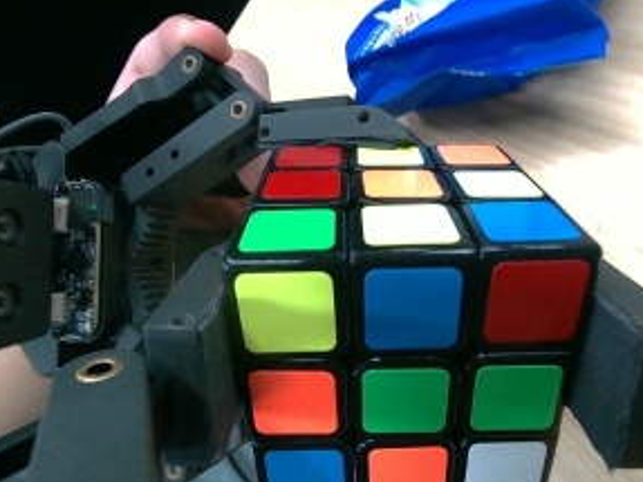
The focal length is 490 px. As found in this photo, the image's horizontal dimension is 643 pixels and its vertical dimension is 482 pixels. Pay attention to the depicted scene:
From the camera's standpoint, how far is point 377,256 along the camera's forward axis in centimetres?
7.2

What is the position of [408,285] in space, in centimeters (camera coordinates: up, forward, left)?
(-0.7, 7.3, -1.3)

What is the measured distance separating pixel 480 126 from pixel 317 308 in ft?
0.59

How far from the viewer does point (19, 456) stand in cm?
7.1

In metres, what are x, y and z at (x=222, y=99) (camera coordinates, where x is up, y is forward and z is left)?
(0.040, 0.142, 0.028)

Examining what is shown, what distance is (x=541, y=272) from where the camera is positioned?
0.07 m

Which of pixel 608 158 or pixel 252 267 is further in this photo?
pixel 608 158

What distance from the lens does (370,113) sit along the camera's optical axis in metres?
0.11

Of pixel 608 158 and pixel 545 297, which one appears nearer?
pixel 545 297

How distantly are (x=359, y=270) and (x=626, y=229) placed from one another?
0.450ft

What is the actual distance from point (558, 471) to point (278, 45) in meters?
0.36

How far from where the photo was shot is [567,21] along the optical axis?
165mm

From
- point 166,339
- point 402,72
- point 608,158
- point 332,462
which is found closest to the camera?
point 166,339

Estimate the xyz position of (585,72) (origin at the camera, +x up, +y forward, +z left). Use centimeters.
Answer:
(7.1, 19.7, -11.1)

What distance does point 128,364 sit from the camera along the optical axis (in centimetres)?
6.6

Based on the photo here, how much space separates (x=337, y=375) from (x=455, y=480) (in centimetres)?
3.4

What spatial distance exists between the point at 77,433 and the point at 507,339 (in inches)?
2.44

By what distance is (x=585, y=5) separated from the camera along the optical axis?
0.16 metres

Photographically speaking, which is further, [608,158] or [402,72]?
[402,72]

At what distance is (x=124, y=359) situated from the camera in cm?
6.7

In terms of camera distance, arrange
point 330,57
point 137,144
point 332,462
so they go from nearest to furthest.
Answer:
point 332,462, point 137,144, point 330,57

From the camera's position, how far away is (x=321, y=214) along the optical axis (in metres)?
0.08
